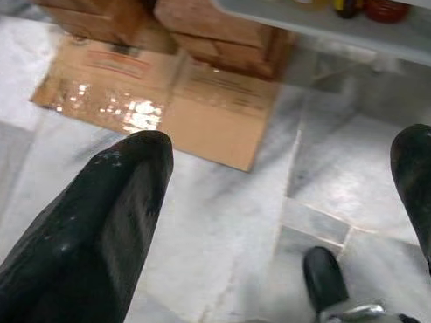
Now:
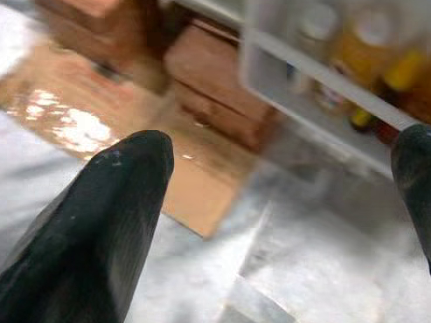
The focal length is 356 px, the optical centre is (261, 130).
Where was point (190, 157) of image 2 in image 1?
[214, 102]
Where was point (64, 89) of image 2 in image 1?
[93, 75]
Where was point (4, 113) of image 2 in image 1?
[55, 110]
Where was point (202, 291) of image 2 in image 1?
[256, 218]
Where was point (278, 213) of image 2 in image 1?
[311, 132]
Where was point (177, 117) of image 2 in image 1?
[194, 69]
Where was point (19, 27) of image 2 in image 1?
[43, 34]
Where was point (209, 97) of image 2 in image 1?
[208, 38]
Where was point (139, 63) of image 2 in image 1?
[146, 30]
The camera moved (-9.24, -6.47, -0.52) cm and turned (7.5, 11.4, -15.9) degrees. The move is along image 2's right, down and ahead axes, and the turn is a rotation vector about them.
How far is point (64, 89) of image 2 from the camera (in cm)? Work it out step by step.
Same point in image 1: (93, 75)
Lens distortion: small
Corrected for the turn = (93, 75) rotated by (-7.5, -11.4, 15.9) degrees = (20, 59)
Parallax in x = 20 − 64 = -44 px
Pixels from centre = 20 − 261 = -241 px
Depth = (focal length × move right − pixels from centre × move ahead) ÷ parallax = (356 × (-9.24) − (-241) × (-0.52)) ÷ (-44) = (-3289.44 − 125.32) ÷ (-44) = -3414.76 ÷ (-44) = 77.6 cm
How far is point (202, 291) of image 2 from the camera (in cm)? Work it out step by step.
Same point in image 1: (256, 218)
Lens distortion: small
Corrected for the turn = (256, 218) rotated by (-7.5, -11.4, 15.9) degrees = (150, 257)
Parallax in x = 150 − 202 = -52 px
Pixels from centre = 150 − 261 = -111 px
Depth = (focal length × move right − pixels from centre × move ahead) ÷ parallax = (356 × (-9.24) − (-111) × (-0.52)) ÷ (-52) = (-3289.44 − 57.72) ÷ (-52) = -3347.16 ÷ (-52) = 64.4 cm
